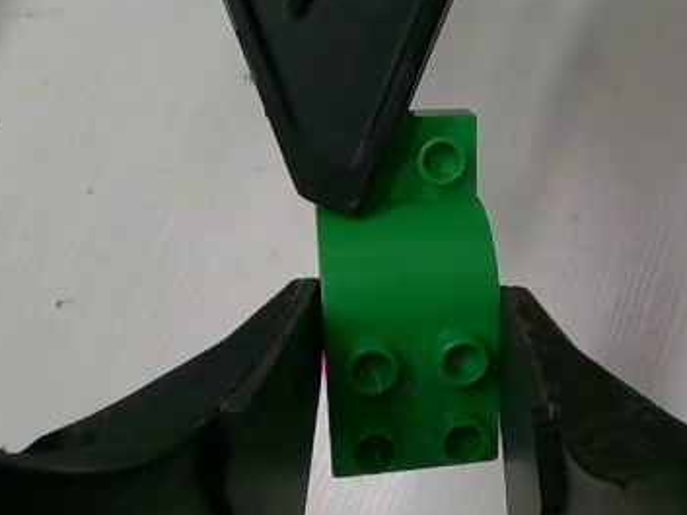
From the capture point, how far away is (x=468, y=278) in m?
0.134

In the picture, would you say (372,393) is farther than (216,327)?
No

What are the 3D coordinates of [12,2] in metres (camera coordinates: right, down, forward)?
(-0.193, -0.150, 0.466)

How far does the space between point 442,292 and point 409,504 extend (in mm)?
236

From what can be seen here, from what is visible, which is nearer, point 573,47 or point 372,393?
point 372,393

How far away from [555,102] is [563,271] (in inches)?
3.28

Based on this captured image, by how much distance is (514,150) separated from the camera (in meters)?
0.360

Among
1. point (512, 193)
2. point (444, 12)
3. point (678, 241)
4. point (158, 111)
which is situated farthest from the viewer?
point (158, 111)

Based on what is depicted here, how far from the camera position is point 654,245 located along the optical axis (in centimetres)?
33.3

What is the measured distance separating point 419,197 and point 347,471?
0.052 metres

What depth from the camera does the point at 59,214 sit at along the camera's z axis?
429 millimetres

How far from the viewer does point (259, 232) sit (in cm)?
39.2

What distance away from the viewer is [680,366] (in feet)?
1.053

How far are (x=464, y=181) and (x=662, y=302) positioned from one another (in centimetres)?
22.1

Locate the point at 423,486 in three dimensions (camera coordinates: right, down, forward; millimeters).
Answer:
(36, 103, 346)

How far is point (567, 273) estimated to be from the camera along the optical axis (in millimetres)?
343

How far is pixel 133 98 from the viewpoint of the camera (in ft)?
1.408

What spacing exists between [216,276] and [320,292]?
0.261 m

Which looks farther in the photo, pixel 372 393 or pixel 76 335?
pixel 76 335

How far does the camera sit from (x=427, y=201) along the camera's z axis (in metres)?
0.145

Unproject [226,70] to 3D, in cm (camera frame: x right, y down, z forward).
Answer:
(-6.2, -10.0, 41.5)

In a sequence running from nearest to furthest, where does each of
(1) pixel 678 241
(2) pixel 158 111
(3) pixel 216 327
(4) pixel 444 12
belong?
(4) pixel 444 12 → (1) pixel 678 241 → (3) pixel 216 327 → (2) pixel 158 111

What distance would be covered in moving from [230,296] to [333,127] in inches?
10.47
